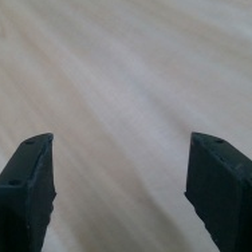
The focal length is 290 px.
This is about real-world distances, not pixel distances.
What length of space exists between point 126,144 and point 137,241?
0.04 metres

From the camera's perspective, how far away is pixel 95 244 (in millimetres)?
115

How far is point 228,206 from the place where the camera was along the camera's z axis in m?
0.08

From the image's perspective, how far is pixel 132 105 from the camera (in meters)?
0.15

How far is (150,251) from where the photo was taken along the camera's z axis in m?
0.11

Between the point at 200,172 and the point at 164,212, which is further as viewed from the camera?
the point at 164,212

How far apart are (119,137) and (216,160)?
0.07 m

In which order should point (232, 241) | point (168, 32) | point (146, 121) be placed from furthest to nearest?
point (168, 32)
point (146, 121)
point (232, 241)

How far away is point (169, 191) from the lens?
128 millimetres

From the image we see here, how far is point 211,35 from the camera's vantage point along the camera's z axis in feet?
0.60

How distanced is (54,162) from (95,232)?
38mm

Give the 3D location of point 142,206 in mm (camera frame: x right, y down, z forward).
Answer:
(7, 34, 124)

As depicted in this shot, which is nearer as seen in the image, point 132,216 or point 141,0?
point 132,216

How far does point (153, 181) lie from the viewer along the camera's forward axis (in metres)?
0.13

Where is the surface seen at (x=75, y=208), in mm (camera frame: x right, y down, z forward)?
(-22, 36, 123)

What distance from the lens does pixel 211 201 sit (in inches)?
3.35

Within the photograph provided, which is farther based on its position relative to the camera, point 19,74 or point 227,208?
point 19,74

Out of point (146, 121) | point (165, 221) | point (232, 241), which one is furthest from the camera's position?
point (146, 121)

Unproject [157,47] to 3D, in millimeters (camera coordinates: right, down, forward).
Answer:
(18, -46, 177)

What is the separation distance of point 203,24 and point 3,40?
0.13m

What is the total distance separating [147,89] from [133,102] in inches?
0.47

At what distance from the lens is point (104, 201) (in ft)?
0.41
